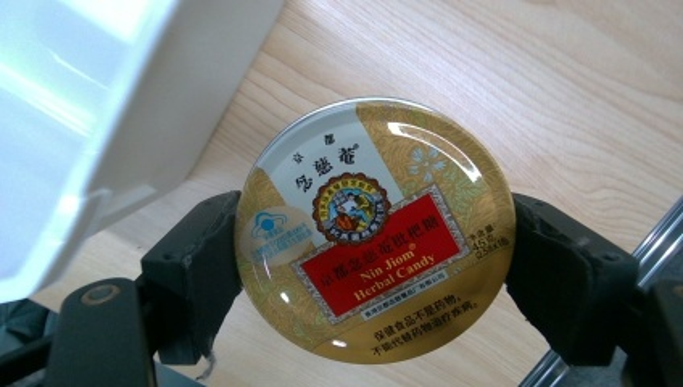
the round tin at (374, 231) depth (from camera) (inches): 3.2
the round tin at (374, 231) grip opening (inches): 2.6
